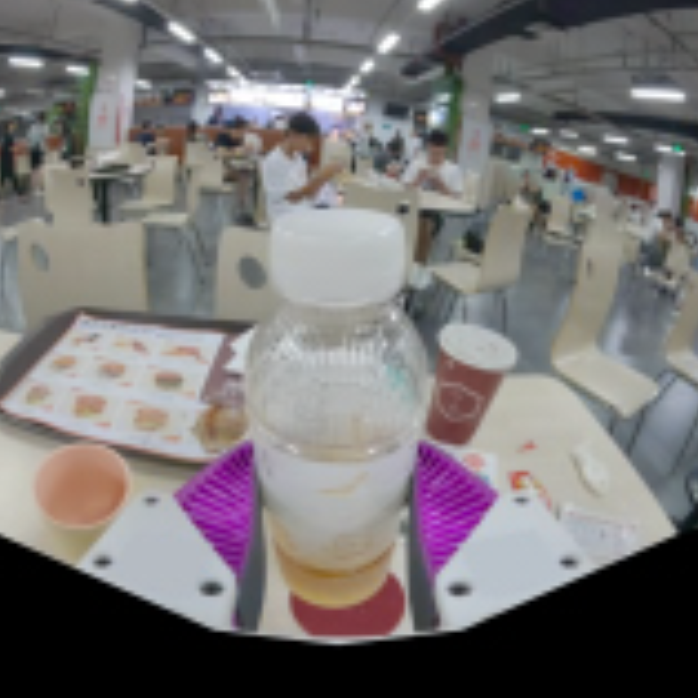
Of the point at [308, 73] and the point at [517, 300], the lower depth value goes to the point at [517, 300].
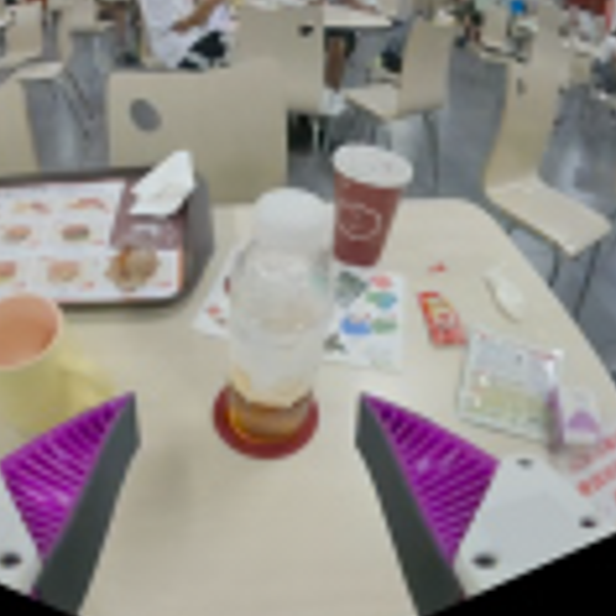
Of the point at [503, 138] and the point at [456, 388], the lower depth value goes to the point at [456, 388].
